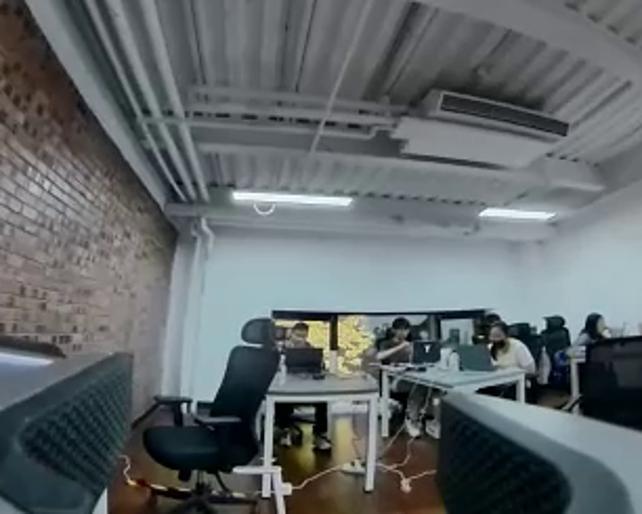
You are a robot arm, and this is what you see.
Question: Which would the camera see as farther away: the spot at pixel (496, 78) or the spot at pixel (441, 292)?
A. the spot at pixel (496, 78) B. the spot at pixel (441, 292)
Answer: B.

Question: Which would the camera see as farther away: the spot at pixel (336, 429) or the spot at pixel (517, 152)?
A. the spot at pixel (336, 429) B. the spot at pixel (517, 152)
Answer: A.

Question: Which would the camera see as farther away: the spot at pixel (529, 334) or the spot at pixel (103, 133)?
A. the spot at pixel (529, 334) B. the spot at pixel (103, 133)
Answer: A.

Question: What is the depth value of the spot at pixel (529, 158)?
A. 5.07 m B. 2.71 m C. 9.46 m
Answer: B.

Question: Give me the direct distance from the spot at pixel (517, 152) to the spot at pixel (103, 133).
A. 1.58 m B. 3.38 m C. 1.08 m D. 2.31 m
Answer: B.

